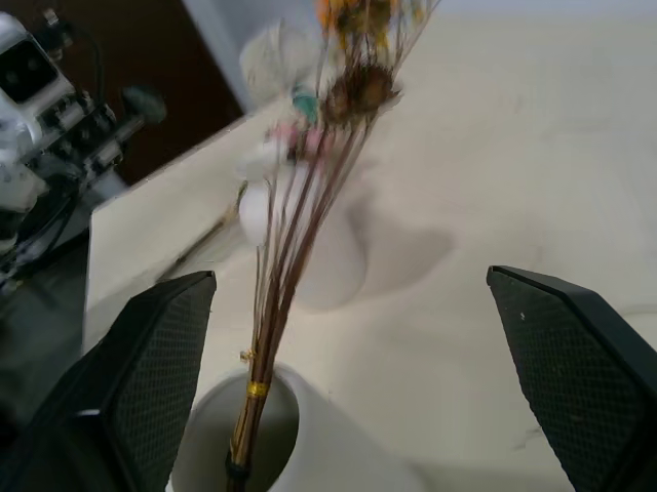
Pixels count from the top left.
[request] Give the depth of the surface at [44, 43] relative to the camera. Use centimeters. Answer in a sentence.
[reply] From the viewpoint of this photo, the surface at [44, 43] is 27.3 cm away.
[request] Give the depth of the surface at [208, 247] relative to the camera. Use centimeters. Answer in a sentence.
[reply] From the viewpoint of this photo, the surface at [208, 247] is 50.1 cm away.
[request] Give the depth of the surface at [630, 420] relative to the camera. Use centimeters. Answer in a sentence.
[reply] From the viewpoint of this photo, the surface at [630, 420] is 5.8 cm away.
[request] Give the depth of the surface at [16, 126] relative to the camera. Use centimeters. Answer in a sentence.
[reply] From the viewpoint of this photo, the surface at [16, 126] is 26.3 cm away.
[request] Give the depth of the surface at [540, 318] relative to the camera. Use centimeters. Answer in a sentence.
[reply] From the viewpoint of this photo, the surface at [540, 318] is 8.0 cm away.
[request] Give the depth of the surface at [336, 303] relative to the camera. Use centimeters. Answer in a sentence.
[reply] From the viewpoint of this photo, the surface at [336, 303] is 34.3 cm away.
